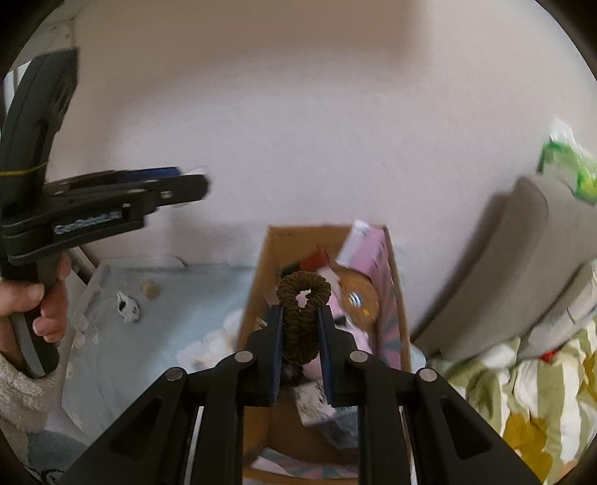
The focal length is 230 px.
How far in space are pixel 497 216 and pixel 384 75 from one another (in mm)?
341

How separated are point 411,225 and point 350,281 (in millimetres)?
134

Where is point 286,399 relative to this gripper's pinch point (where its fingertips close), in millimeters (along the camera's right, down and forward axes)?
(-18, 133, 101)

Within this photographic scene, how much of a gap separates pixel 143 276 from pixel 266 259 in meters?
0.295

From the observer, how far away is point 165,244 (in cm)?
35.4

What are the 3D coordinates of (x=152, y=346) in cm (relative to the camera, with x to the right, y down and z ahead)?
(-23.0, 14.3, 28.5)

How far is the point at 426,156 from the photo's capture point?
248mm

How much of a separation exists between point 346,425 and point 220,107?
0.365 m

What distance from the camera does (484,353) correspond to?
39.2 cm

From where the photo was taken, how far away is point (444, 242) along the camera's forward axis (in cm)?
35.1

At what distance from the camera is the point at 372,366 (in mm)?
70

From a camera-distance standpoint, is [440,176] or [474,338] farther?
[474,338]

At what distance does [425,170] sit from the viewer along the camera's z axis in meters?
0.262

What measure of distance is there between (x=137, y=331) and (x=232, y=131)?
341 mm

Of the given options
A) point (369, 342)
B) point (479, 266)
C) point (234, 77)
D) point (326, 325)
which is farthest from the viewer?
point (479, 266)

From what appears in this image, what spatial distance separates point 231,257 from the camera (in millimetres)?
372

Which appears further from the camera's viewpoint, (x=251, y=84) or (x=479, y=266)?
(x=479, y=266)

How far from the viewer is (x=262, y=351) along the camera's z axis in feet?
0.271

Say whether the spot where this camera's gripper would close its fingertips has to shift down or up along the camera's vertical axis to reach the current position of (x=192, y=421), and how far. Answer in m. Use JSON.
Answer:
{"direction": "down", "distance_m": 0.020}

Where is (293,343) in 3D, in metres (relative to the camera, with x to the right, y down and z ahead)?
(-0.004, 0.043, 0.105)

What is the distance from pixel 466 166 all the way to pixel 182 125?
379 mm

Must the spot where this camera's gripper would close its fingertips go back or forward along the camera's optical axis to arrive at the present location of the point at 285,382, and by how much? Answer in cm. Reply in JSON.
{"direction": "forward", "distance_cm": 11.0}

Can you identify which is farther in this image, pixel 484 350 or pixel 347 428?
pixel 484 350

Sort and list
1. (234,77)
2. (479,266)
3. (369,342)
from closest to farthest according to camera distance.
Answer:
(234,77), (369,342), (479,266)

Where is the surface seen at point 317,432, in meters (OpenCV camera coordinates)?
(0.018, 0.197, 0.198)

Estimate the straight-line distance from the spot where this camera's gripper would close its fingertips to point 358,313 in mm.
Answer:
160

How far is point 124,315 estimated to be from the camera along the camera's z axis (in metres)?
0.298
